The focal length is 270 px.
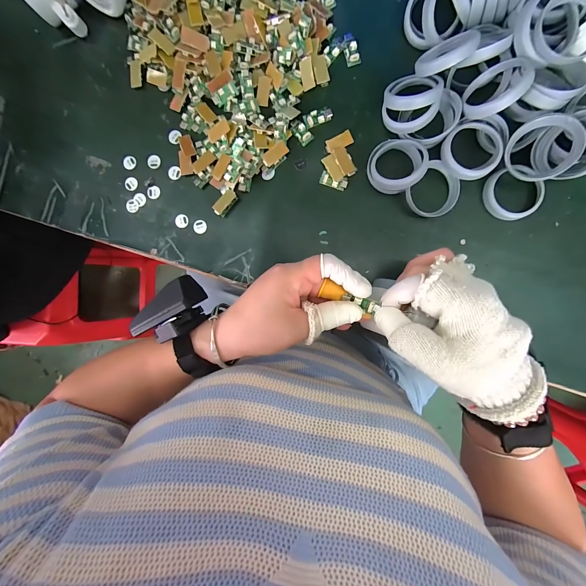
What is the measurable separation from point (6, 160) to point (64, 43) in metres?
0.183

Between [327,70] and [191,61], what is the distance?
171 millimetres

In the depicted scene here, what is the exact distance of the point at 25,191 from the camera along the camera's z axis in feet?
1.221

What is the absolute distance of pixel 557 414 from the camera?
30.51 inches

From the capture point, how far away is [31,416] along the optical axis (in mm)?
249

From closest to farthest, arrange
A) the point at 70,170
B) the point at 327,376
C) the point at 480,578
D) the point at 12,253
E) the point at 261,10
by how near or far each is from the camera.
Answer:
1. the point at 480,578
2. the point at 327,376
3. the point at 261,10
4. the point at 70,170
5. the point at 12,253

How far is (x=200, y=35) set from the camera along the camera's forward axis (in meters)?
0.322

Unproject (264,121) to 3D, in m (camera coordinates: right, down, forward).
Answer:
(-0.035, -0.207, 0.323)

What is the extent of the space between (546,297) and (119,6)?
62.9cm

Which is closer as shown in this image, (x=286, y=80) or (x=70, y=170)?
(x=286, y=80)

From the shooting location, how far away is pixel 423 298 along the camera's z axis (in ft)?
0.657

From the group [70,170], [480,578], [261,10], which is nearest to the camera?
[480,578]

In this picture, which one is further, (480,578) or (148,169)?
(148,169)

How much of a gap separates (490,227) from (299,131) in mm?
247

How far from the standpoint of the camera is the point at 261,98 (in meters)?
0.330

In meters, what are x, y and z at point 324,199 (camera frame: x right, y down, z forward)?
(0.038, -0.113, 0.323)

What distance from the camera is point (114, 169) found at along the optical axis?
355 mm

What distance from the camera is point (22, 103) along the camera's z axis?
0.379m

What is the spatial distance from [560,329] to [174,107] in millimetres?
538

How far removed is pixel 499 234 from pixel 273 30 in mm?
361

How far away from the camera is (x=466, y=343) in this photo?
19.0 centimetres

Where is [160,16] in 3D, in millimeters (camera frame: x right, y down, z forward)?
(-162, -339, 328)
